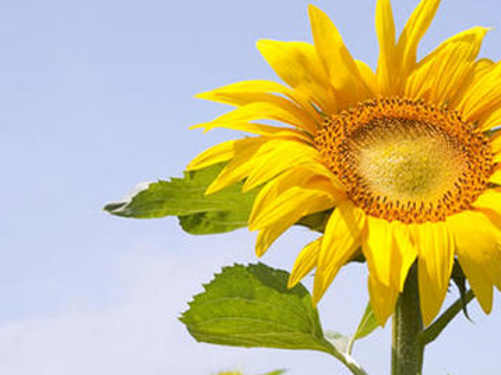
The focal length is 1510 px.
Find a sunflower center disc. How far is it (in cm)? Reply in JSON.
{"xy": [406, 159], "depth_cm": 96.7}
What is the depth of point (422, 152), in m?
0.968
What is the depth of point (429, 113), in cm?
98.6
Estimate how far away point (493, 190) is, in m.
0.943
